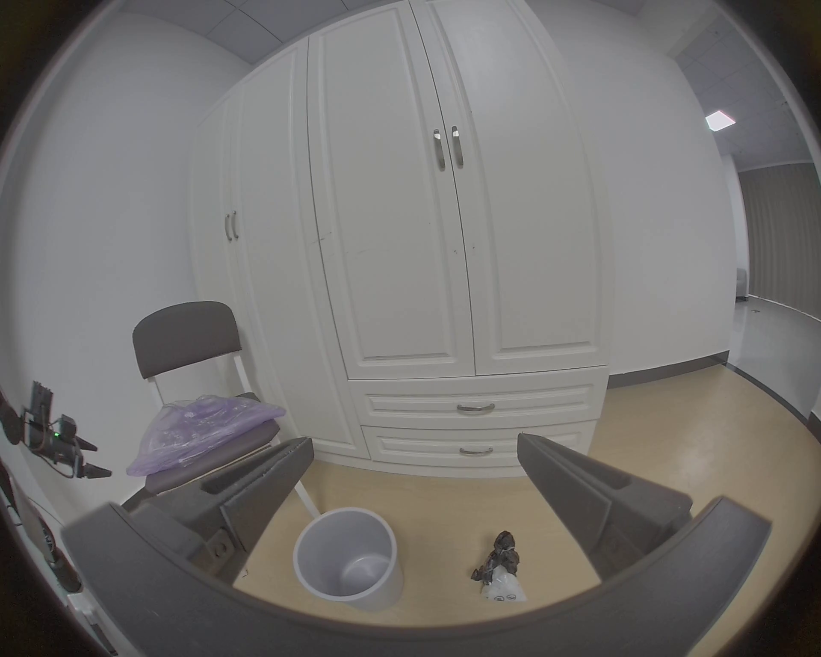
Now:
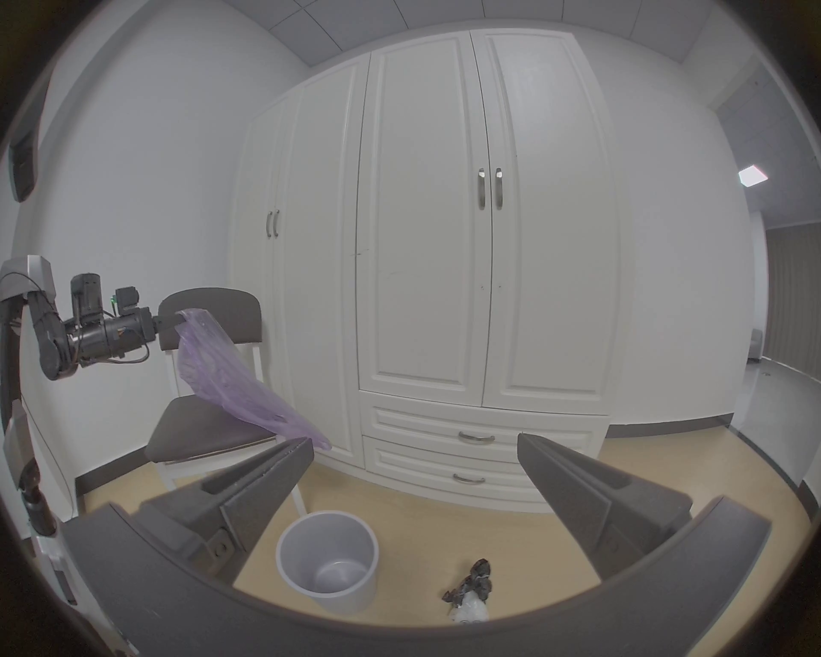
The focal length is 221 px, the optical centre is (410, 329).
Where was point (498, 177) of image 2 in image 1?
[455, 136]
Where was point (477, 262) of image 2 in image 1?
[446, 225]
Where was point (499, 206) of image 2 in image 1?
[460, 165]
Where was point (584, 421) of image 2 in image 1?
[583, 374]
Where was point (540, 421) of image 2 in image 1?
[538, 381]
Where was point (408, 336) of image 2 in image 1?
[387, 315]
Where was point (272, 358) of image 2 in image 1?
[256, 363]
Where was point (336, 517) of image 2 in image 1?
[347, 514]
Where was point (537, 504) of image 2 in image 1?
hidden
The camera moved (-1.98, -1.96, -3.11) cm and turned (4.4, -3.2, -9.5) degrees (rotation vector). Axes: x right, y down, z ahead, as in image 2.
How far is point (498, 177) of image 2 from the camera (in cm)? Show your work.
In image 1: (455, 136)
Lens distortion: too large to triangulate
Depth ≈ 49.0 cm
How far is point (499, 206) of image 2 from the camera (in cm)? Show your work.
In image 1: (460, 165)
Lens distortion: too large to triangulate
Depth ≈ 50.8 cm
